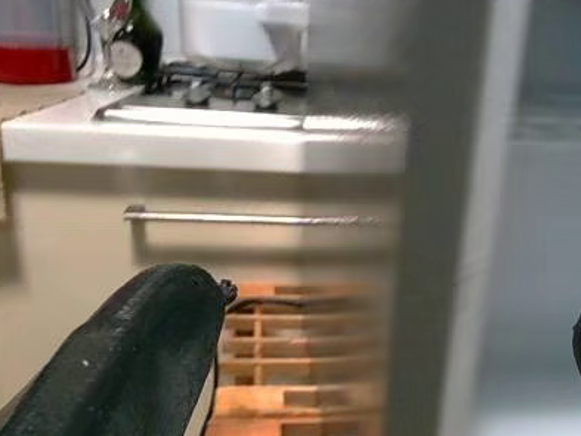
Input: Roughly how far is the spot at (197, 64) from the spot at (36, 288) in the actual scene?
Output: Around 429 mm.
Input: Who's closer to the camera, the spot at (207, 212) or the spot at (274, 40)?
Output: The spot at (207, 212).
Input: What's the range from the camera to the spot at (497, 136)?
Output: Around 201 mm.
